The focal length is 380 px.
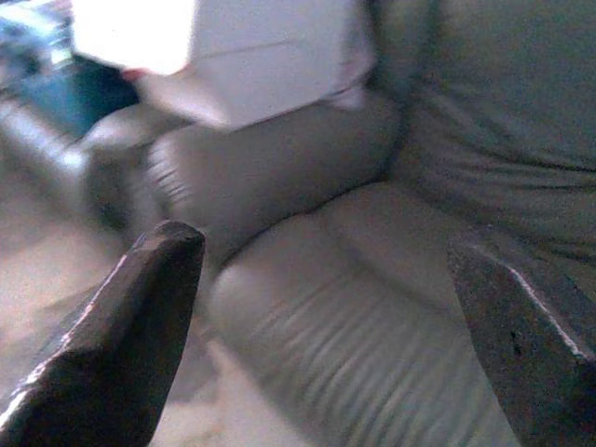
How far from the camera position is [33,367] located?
0.188 ft

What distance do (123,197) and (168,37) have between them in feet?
1.362

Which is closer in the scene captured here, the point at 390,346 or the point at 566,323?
the point at 566,323

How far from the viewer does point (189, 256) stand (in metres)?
0.088

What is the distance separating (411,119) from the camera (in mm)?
861

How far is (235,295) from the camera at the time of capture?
0.582m

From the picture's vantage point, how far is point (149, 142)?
68.2 centimetres

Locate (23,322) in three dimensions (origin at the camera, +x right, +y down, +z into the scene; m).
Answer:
(-0.714, 0.257, 0.973)

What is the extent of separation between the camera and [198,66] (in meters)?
0.561

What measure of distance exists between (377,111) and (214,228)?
48.8cm

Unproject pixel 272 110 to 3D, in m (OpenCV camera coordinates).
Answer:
(-0.054, -0.212, 0.715)

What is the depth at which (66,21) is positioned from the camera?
77.6cm

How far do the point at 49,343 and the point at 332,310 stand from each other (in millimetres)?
492

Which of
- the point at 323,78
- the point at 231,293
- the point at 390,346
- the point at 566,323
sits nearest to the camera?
the point at 566,323

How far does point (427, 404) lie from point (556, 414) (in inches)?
16.61

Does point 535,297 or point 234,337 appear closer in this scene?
point 535,297

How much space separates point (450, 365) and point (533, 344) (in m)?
0.452

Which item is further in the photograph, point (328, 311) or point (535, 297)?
point (328, 311)

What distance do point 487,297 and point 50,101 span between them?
3.731 feet

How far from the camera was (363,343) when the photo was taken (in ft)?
1.620

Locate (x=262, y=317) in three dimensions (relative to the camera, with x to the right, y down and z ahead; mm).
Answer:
(-56, 136, 548)

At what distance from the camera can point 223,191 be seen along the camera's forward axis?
59.7 cm

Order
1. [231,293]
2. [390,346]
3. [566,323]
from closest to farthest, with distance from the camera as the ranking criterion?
[566,323] < [390,346] < [231,293]
